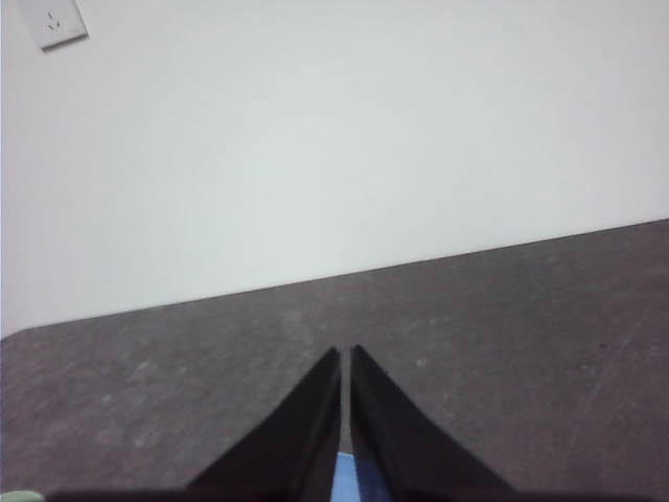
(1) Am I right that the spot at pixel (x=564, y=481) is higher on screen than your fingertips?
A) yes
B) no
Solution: B
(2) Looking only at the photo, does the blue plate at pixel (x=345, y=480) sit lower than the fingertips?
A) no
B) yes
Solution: B
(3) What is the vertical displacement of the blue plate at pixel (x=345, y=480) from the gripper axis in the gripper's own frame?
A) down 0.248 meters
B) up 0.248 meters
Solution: A
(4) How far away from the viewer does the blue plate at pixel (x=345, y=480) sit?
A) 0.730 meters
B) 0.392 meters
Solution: B
